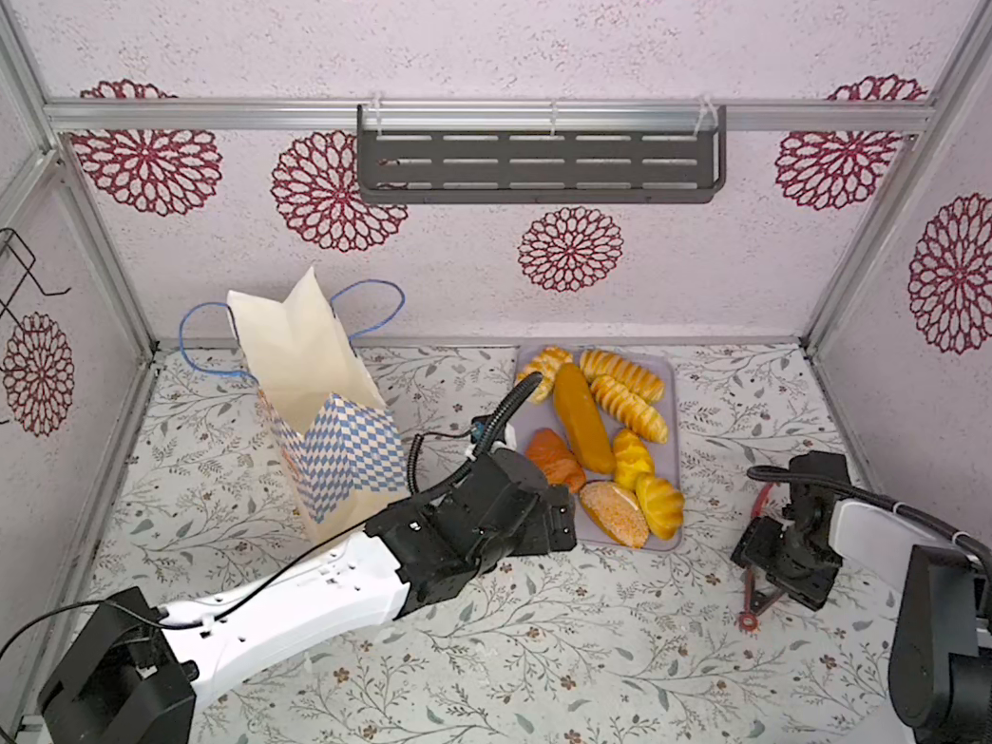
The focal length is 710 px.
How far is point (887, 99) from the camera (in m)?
0.956
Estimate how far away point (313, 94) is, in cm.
94.6
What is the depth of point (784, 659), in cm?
89.0
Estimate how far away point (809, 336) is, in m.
1.262
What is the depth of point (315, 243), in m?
1.128
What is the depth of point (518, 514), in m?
0.618
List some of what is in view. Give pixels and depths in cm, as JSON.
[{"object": "yellow bread roll", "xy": [662, 507], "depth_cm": 96.6}, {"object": "yellow corn bread", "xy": [631, 462], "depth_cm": 103.5}, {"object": "twisted bread", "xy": [641, 416], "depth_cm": 106.4}]
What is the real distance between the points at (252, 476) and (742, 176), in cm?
85.8
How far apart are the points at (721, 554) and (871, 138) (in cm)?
62.5
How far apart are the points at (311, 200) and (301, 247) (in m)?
0.086
